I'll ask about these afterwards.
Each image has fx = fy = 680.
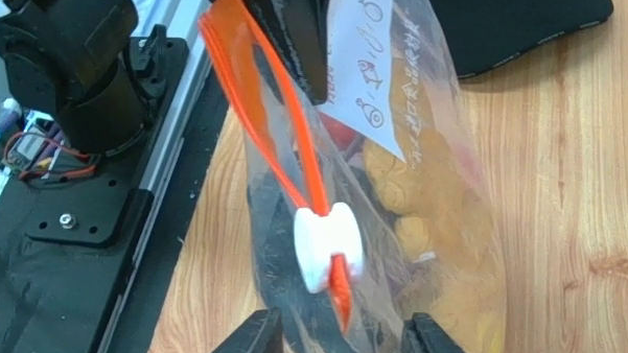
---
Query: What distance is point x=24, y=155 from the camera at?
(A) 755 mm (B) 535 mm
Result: B
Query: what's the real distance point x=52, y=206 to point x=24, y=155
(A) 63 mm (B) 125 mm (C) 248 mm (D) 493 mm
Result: A
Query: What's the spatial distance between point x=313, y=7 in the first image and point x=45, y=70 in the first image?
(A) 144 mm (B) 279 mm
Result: B
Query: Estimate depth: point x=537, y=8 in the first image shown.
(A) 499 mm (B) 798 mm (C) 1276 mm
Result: A
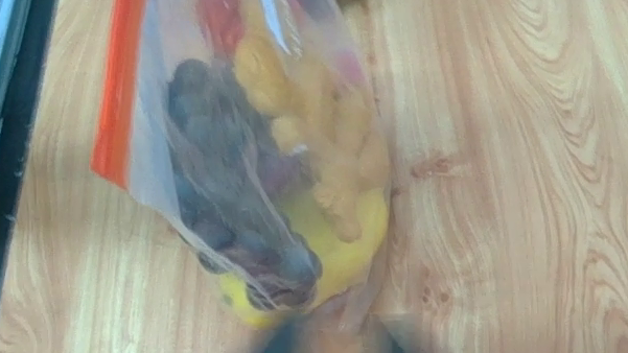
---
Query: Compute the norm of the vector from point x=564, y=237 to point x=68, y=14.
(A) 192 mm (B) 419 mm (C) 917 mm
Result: B
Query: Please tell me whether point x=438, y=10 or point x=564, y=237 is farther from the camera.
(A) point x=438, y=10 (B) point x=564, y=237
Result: A
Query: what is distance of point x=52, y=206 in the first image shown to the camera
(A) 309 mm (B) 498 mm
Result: B
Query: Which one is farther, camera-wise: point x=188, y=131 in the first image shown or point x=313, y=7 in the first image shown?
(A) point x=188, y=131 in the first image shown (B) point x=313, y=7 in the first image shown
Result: A
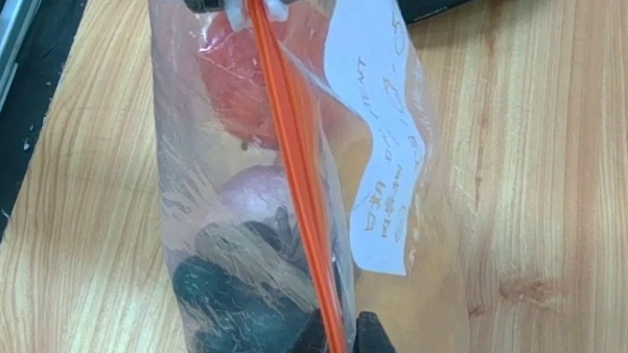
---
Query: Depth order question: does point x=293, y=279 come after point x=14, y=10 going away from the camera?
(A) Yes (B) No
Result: B
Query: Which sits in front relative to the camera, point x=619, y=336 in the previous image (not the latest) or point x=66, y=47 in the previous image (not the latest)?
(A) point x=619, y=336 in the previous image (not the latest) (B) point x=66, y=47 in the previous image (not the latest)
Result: A
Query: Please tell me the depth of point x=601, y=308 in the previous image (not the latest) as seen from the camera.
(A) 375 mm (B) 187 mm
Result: A
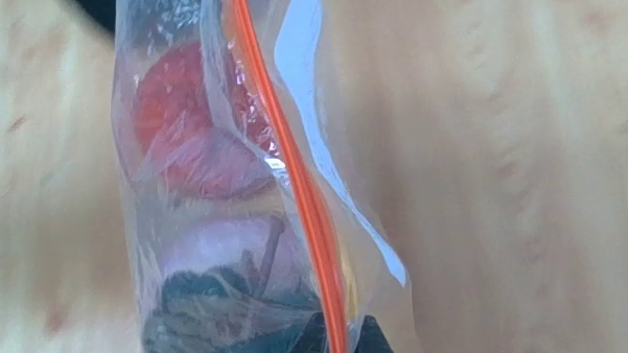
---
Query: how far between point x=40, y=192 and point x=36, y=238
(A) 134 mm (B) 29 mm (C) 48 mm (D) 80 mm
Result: B
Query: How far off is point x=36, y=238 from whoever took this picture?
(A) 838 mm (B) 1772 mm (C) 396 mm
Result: C
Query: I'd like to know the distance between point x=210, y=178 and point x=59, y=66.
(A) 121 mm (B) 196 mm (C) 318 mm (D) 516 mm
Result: C
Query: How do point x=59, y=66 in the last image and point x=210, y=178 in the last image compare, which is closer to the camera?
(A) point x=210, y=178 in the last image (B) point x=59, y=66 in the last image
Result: A
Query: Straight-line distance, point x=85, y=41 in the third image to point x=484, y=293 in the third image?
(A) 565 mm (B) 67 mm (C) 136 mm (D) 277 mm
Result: D
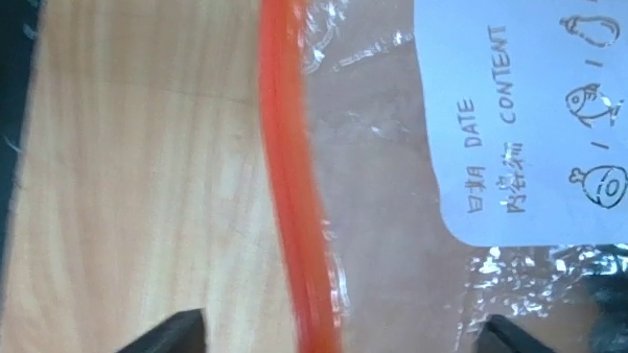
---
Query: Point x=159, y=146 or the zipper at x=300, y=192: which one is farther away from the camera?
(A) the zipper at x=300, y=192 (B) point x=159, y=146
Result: B
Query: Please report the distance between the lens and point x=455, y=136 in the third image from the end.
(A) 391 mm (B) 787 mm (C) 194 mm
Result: A
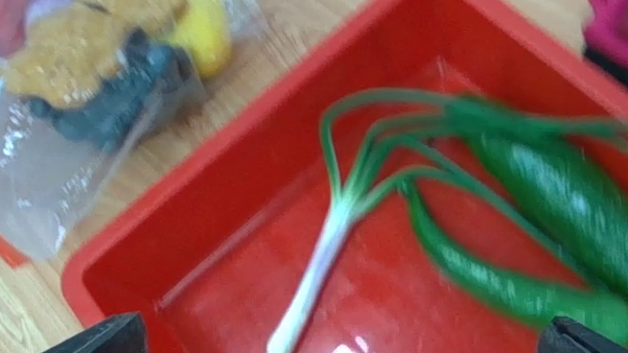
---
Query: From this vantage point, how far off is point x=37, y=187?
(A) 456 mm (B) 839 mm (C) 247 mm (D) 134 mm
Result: A
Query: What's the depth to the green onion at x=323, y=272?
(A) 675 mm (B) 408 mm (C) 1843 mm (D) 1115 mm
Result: B
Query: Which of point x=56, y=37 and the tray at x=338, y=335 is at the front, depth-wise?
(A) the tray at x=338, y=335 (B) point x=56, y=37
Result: A
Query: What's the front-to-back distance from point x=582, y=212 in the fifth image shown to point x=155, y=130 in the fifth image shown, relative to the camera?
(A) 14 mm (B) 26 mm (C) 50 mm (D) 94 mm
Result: D
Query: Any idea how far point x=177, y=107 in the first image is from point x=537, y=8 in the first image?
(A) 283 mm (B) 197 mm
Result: A
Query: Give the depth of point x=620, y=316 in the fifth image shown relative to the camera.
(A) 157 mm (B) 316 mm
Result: A
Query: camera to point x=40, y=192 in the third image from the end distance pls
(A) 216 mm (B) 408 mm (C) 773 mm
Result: B
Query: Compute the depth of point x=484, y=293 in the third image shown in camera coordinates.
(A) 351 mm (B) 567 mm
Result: A
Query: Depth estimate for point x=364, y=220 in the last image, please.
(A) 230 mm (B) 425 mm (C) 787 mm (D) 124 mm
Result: B
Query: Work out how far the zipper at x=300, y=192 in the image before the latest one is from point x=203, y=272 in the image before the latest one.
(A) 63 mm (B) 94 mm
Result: B
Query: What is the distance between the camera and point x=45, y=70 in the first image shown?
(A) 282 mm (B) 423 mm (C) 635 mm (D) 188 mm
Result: B
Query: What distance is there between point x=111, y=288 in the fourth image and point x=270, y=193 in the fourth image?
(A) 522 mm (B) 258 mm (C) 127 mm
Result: B
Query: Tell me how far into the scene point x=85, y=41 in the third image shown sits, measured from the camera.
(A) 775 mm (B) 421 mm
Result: B
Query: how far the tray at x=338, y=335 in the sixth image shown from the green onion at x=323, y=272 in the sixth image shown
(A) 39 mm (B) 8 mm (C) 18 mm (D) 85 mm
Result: A
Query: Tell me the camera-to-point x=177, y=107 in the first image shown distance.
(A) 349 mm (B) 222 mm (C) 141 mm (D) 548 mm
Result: D
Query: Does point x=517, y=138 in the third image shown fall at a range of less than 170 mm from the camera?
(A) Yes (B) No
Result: B
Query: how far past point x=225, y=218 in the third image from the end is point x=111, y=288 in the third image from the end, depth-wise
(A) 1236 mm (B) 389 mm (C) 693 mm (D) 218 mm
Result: D
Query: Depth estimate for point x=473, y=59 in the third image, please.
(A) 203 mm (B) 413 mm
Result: B
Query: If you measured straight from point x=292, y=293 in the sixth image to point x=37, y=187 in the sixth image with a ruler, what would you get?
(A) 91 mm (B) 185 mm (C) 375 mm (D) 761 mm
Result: B
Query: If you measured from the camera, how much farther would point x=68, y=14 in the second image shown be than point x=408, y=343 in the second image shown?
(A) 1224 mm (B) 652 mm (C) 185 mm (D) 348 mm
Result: C
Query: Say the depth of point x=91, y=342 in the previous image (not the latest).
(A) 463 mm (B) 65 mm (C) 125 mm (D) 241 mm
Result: D
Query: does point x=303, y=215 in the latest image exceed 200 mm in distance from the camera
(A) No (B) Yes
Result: B
